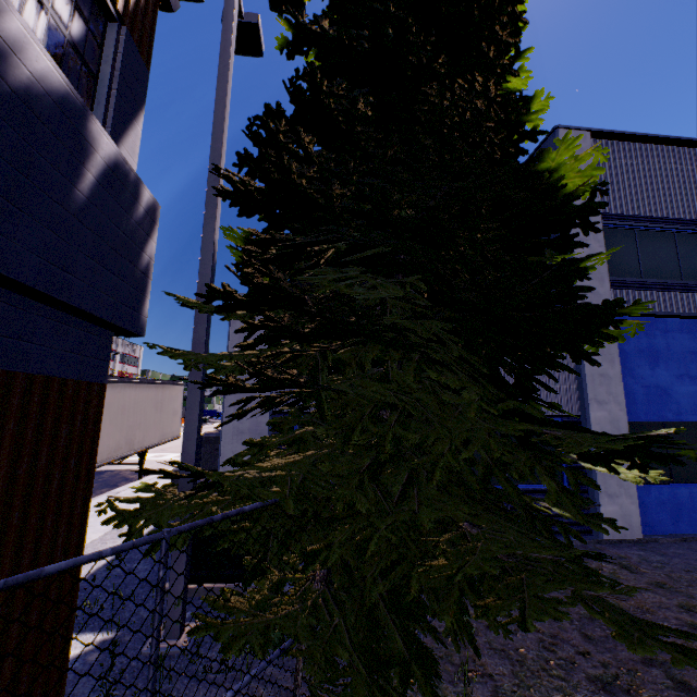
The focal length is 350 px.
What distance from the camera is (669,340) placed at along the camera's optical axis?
8633mm

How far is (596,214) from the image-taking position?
3.16 m

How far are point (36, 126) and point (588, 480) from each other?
5.19m

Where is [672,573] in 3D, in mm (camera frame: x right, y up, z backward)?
(5604, -3890, -6027)

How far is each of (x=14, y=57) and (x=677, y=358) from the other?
12.1 metres

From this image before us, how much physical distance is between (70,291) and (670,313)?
11507 millimetres

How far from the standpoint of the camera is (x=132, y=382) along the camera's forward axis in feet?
41.7

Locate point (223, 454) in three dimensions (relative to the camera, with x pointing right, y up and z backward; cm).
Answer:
(-248, -211, -693)

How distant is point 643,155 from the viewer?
9.59m

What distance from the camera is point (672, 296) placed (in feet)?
29.1

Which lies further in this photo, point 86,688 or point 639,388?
point 639,388

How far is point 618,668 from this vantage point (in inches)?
154

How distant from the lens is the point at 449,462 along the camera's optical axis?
265cm

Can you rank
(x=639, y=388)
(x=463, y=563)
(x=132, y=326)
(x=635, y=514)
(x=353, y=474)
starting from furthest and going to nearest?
1. (x=639, y=388)
2. (x=635, y=514)
3. (x=132, y=326)
4. (x=353, y=474)
5. (x=463, y=563)

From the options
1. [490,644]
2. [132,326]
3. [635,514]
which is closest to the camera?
[132,326]

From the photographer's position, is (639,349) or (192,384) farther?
(639,349)

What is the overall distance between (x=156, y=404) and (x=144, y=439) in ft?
5.11

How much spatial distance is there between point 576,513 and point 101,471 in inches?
754

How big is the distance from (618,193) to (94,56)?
11.4m

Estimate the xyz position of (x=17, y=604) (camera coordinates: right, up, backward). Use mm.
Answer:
(-2245, -1742, -2367)

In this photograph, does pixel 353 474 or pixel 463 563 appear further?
pixel 353 474

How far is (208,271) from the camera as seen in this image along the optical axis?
488cm

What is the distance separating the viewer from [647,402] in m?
8.27
